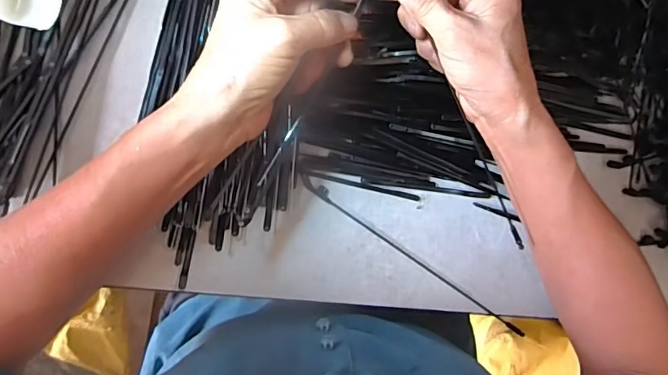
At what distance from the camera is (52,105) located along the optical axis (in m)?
0.336

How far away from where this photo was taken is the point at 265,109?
270 millimetres

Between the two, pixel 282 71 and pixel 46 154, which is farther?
pixel 46 154

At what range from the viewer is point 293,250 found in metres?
0.357

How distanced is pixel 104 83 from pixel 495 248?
1.007 feet

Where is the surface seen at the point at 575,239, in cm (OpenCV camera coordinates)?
(15.0, 3.2, 29.3)

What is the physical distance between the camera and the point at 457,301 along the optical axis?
1.194ft

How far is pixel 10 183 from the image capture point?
1.073ft

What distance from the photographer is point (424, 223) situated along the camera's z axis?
364 millimetres

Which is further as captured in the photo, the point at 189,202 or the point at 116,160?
the point at 189,202

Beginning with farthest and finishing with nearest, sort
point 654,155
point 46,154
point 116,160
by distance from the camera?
1. point 654,155
2. point 46,154
3. point 116,160

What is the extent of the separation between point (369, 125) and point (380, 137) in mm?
12

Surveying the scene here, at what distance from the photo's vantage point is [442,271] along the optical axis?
365 mm

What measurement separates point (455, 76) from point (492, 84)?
0.024 meters

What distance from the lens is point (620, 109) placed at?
36.7 centimetres

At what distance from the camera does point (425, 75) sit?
0.338m

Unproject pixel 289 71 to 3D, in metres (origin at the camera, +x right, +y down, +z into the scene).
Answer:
(-0.023, -0.063, 0.263)

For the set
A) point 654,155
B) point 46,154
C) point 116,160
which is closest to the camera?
point 116,160

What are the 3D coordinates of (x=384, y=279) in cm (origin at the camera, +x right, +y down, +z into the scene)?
(3.8, 6.8, 36.0)

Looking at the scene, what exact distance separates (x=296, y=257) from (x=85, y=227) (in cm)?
14.1

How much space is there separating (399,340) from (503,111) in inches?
6.45

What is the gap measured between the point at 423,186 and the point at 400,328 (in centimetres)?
10.4

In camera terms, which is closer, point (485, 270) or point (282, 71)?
point (282, 71)
